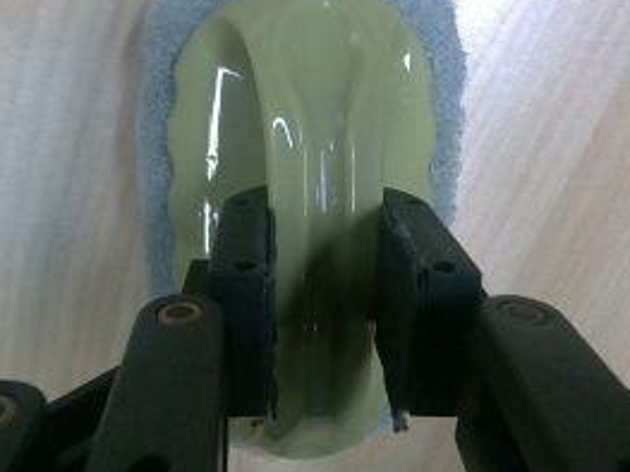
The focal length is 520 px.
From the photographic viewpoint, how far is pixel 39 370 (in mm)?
158

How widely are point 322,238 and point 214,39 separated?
0.154ft

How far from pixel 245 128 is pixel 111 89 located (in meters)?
0.050

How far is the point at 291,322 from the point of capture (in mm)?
99

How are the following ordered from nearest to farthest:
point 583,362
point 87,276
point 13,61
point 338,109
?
point 583,362, point 338,109, point 13,61, point 87,276

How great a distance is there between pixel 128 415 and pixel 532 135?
0.138 meters

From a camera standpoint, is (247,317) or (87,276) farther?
(87,276)

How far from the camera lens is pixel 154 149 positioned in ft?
0.446

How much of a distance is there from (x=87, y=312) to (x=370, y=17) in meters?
0.117

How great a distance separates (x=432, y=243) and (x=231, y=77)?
2.14 inches

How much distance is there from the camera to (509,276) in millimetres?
167

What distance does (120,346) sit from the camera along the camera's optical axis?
0.159m

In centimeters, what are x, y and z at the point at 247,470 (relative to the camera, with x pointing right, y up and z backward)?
(-2.3, -7.9, -17.6)

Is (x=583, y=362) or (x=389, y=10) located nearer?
(x=583, y=362)

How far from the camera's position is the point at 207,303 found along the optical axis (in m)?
0.075

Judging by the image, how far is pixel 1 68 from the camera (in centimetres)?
13.1

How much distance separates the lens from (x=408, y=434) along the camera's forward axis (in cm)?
18.0

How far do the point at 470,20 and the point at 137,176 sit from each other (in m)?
0.101

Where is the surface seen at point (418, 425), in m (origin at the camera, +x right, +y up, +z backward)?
(0.034, -0.063, -0.179)

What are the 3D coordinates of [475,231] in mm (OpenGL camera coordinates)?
(48, 2, -161)

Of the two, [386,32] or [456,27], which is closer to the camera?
[386,32]

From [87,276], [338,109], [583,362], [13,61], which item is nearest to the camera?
[583,362]

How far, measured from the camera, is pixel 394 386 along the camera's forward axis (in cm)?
8.8
